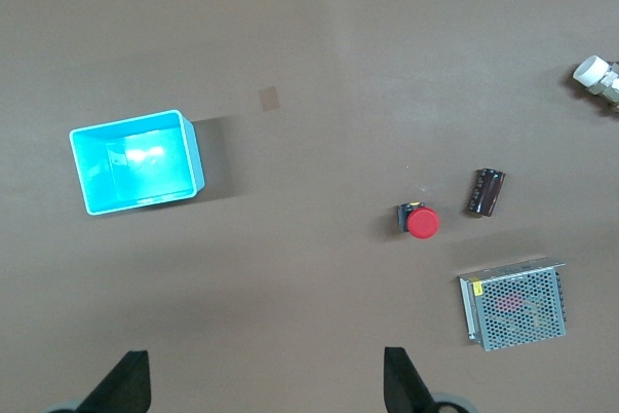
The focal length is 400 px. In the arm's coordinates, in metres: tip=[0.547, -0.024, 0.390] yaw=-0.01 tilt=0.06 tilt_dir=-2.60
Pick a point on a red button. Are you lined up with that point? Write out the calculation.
Red button: at (424, 219)
Where the gripper would land: (301, 218)
Gap right in the picture ≈ 0.150 m
Gap up in the picture ≈ 0.008 m
Picture right, in the arm's axes = (cos(yaw), sin(yaw)) = (cos(-0.01), sin(-0.01)) = (1.000, -0.010)
Picture up, in the arm's axes = (-sin(yaw), cos(yaw)) = (0.010, 1.000)
Move = gap right × picture right + gap up × picture up = 0.150 × (1.000, -0.010) + 0.008 × (0.010, 1.000) = (0.150, 0.007) m
Target = tip + move = (0.547, -0.024) + (0.150, 0.007) = (0.697, -0.017) m
Length of the move = √(0.150² + 0.007²) = 0.150 m
Lined up (within 0.02 m)? 0.150 ≥ 0.02, so no
